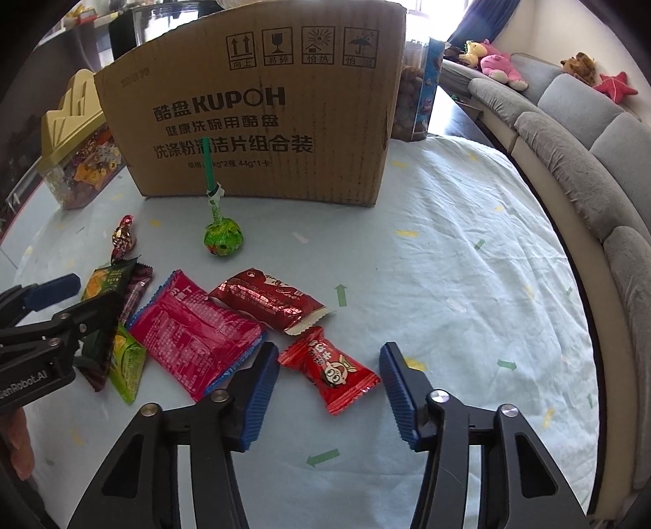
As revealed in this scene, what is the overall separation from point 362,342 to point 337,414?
0.133 feet

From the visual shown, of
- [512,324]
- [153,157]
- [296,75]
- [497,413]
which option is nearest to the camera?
[497,413]

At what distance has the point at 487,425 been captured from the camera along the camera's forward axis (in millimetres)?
61

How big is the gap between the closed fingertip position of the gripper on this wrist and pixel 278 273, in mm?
57

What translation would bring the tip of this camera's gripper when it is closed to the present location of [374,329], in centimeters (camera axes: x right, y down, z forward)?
(2.3, -1.0, 0.4)

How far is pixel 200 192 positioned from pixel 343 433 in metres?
0.21

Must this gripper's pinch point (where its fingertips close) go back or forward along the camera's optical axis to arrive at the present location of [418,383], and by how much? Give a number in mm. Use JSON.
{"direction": "back", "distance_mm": 46}

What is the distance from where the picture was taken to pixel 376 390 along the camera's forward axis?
0.12 metres

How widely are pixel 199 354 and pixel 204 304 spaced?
0.095 ft

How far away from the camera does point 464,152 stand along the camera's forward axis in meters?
0.25

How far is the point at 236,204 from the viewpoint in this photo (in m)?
0.19

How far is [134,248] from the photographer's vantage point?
16.4 cm

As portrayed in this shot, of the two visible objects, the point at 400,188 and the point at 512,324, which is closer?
the point at 512,324

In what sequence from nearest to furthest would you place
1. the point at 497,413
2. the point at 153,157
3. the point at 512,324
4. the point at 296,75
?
1. the point at 497,413
2. the point at 296,75
3. the point at 512,324
4. the point at 153,157

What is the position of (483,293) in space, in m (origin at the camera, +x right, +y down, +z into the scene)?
(0.104, 0.009, 0.146)

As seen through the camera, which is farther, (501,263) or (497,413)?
(501,263)

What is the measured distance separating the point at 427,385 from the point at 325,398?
0.153ft

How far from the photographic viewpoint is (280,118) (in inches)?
5.00

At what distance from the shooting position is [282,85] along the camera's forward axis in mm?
107

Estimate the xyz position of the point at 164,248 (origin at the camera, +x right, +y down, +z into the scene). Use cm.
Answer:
(-12.7, -2.5, 16.3)

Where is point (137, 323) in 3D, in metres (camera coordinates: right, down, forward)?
(-0.117, 0.026, 0.120)

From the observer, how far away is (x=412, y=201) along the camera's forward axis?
0.19 meters

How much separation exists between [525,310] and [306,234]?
0.17 meters

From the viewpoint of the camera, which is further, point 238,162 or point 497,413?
point 238,162

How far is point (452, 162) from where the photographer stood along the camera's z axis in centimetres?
23.8

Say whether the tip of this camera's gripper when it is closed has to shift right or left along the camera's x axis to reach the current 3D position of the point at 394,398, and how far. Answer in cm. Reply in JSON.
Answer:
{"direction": "right", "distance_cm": 2.5}

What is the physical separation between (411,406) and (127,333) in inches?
5.81
